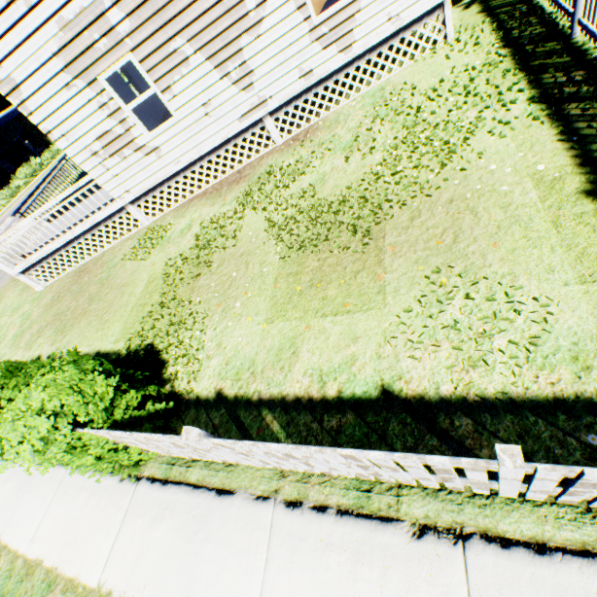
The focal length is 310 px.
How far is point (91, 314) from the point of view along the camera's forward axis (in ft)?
26.9

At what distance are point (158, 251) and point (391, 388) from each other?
745 cm

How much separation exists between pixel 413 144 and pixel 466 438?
534cm

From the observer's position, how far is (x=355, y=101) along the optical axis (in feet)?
27.5

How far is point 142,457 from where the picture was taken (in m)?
4.14

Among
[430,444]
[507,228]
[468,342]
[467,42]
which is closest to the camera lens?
[430,444]

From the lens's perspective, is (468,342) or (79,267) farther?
(79,267)

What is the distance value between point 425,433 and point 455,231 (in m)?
2.79

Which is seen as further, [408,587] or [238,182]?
[238,182]

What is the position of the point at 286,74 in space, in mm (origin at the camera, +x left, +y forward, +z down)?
(311, 7825, -5673)

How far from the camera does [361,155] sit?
6719 millimetres

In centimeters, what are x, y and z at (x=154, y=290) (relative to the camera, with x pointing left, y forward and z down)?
(347, 743, -20)

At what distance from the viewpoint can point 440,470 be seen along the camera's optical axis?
210 centimetres

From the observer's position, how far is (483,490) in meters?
2.53

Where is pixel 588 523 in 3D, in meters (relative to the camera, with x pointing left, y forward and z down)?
(-2.10, 2.28, 1.63)

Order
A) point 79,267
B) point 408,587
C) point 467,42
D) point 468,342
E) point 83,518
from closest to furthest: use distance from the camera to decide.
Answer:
point 408,587 < point 468,342 < point 83,518 < point 467,42 < point 79,267

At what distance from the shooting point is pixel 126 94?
41.1ft

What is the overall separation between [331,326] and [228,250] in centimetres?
354

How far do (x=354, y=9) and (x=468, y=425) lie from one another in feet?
29.3

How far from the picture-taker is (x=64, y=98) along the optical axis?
7.43 m

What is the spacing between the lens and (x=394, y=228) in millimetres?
5015

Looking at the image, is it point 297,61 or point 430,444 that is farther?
point 297,61

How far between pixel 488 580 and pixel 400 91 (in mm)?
8904
